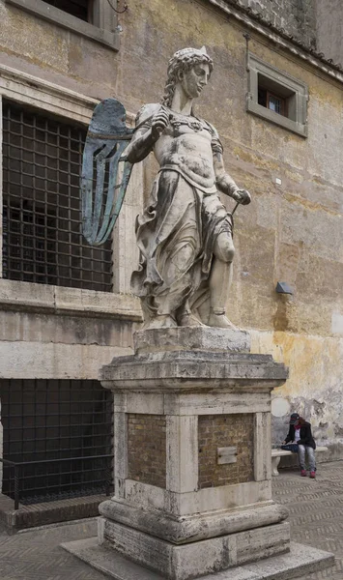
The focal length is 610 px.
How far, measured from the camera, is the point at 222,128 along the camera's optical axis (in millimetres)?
11734

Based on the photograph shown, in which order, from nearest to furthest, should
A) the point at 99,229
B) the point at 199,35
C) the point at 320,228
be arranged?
the point at 99,229
the point at 199,35
the point at 320,228

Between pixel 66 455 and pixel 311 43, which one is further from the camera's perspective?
pixel 311 43

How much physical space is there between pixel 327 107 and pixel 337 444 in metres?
7.52

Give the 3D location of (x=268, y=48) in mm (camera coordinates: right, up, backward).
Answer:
(2012, 5019, -12781)

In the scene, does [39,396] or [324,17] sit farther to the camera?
[324,17]

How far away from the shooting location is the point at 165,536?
198 inches

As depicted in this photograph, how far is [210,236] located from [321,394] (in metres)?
8.11

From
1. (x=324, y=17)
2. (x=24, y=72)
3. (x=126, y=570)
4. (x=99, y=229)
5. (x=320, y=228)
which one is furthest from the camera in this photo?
(x=324, y=17)

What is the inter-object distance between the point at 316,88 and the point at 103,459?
942cm

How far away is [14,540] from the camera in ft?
22.0

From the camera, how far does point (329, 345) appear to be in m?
13.4

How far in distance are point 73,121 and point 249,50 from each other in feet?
15.3

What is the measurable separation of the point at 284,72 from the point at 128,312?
22.2ft

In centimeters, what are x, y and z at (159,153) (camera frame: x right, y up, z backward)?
(-12, 136, -610)

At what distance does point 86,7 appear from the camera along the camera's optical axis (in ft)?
34.0

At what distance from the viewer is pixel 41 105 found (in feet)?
30.0

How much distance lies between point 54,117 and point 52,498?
5.72 metres

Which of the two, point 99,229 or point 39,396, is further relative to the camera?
point 39,396

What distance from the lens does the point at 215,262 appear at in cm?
590

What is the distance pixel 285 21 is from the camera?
15.9 m

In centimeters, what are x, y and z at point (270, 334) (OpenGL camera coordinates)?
(196, -89, -1220)

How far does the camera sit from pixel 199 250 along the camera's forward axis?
5.87m
